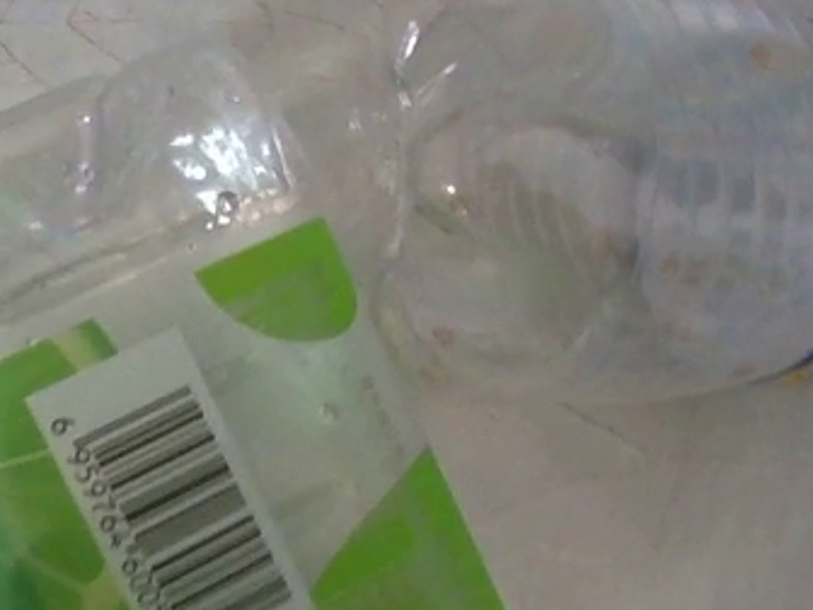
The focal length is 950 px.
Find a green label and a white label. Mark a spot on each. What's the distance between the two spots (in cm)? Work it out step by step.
Green label: at (8, 504), depth ≈ 9.5 cm
White label: at (143, 449), depth ≈ 9.7 cm
Difference in the image plane ≈ 1.4 cm
Depth difference = 9.7 − 9.5 = 0.2 cm
Distance = √(difference in the image plane² + depth difference²) = √(1.4² + 0.2²) = 1.4 cm
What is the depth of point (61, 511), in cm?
9.5
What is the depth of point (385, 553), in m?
0.104
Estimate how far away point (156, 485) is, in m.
0.097
